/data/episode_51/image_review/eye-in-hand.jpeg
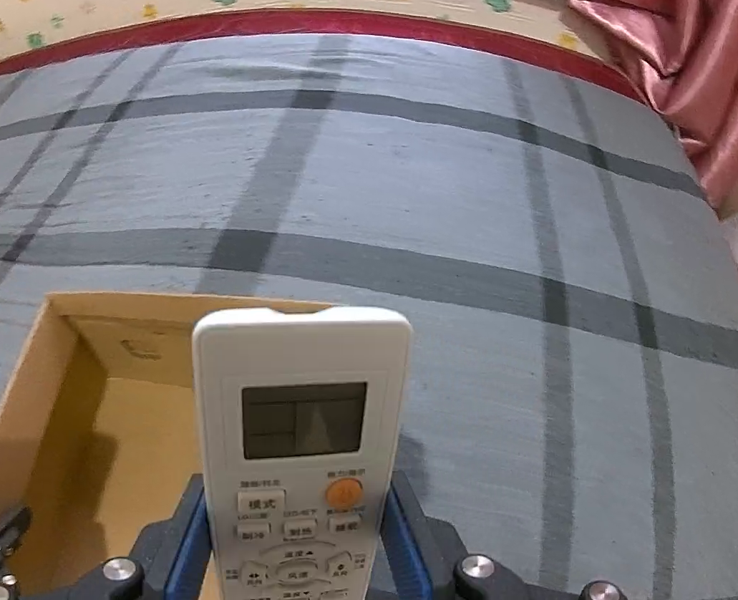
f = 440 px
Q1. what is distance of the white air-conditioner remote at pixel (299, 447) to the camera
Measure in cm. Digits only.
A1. 9.5

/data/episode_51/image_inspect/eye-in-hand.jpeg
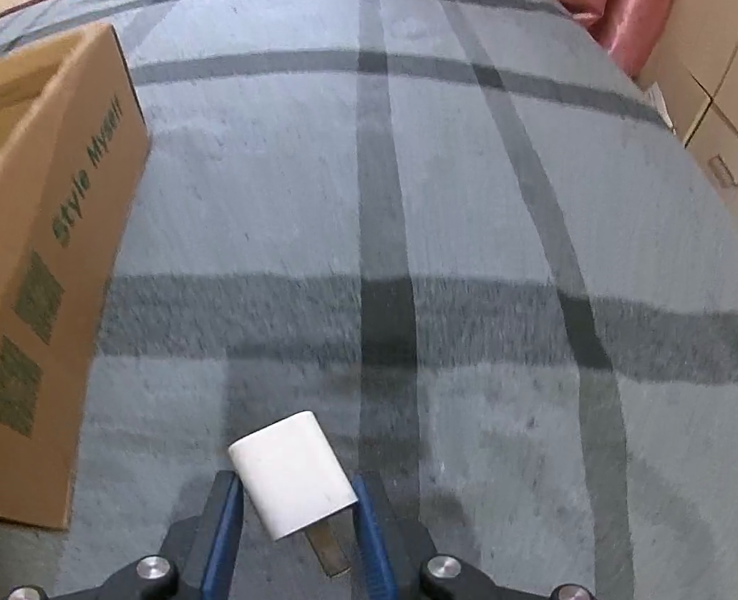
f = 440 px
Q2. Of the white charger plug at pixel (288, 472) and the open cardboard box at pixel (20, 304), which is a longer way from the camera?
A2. open cardboard box

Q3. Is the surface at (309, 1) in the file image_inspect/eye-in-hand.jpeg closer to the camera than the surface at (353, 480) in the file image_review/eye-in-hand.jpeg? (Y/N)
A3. N

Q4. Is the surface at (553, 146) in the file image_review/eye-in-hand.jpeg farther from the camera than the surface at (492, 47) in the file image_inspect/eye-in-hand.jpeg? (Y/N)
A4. Y

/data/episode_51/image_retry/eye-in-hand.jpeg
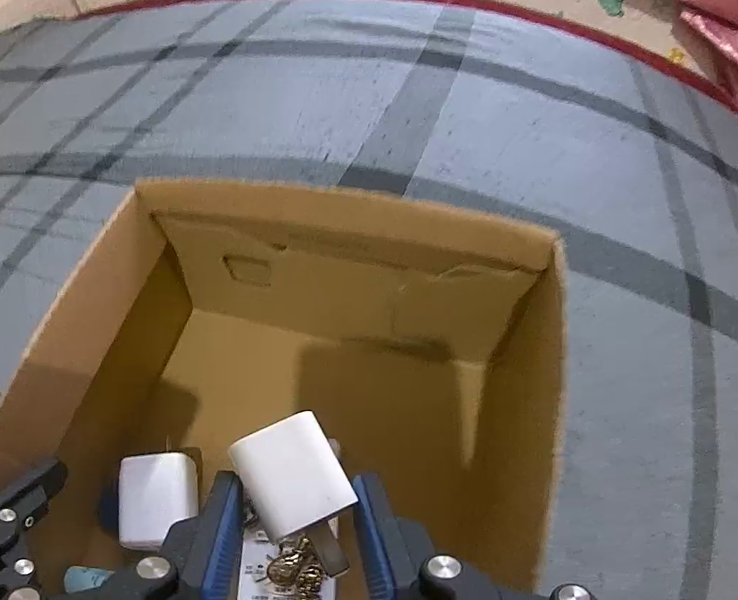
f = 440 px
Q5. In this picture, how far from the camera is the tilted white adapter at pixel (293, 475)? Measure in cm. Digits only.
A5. 10.8

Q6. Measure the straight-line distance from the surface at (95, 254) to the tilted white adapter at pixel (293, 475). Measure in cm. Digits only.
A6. 15.1

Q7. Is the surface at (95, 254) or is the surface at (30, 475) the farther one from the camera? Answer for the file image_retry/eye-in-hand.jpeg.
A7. surface at (95, 254)

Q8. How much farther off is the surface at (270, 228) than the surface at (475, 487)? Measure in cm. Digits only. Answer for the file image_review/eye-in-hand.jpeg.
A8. 13.6

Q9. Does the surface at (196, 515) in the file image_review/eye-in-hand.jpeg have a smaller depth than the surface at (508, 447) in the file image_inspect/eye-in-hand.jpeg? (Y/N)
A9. Y

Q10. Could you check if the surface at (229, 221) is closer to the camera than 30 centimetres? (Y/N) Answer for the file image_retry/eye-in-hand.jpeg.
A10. Y

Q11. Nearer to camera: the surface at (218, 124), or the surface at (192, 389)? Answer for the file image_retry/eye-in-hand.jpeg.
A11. surface at (192, 389)

